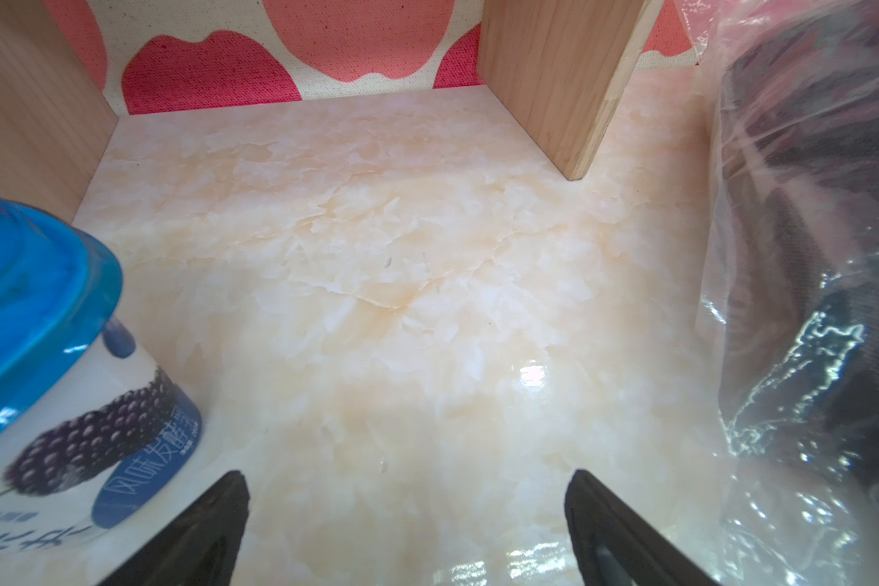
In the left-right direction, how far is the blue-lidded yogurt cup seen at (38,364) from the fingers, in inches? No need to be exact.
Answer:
4 in left
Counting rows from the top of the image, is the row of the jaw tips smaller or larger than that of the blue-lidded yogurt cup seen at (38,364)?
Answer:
larger
